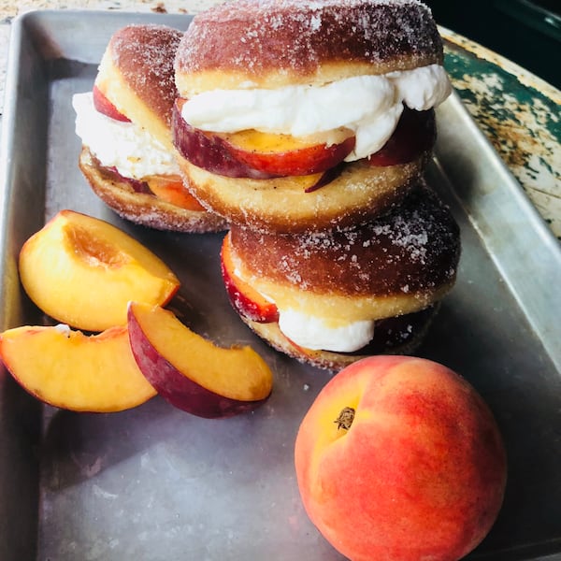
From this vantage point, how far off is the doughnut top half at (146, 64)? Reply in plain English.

It's 39.4 centimetres away.

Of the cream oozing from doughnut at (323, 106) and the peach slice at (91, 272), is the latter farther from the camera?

yes

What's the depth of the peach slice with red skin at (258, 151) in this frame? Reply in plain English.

Depth: 33.1 centimetres.

